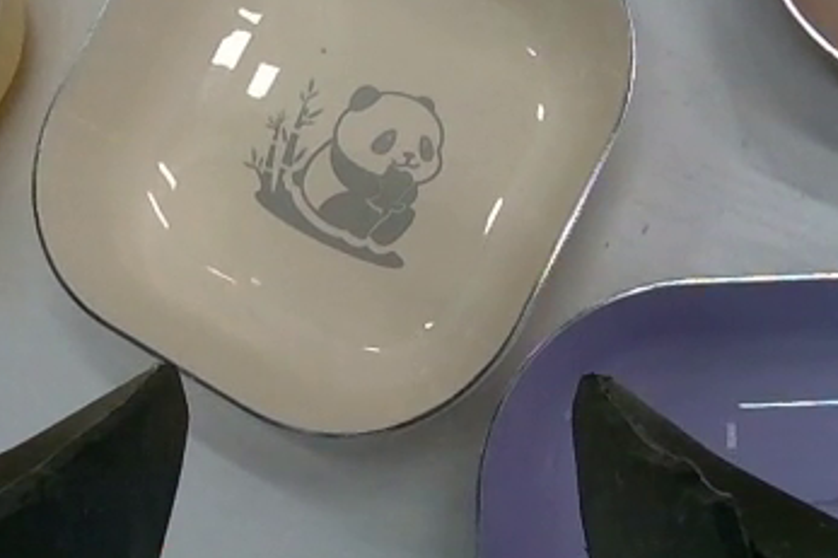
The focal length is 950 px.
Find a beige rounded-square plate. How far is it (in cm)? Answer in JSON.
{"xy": [332, 121], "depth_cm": 27.4}
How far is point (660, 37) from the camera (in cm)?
25.3
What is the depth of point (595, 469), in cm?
13.5
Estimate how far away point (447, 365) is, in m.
0.25
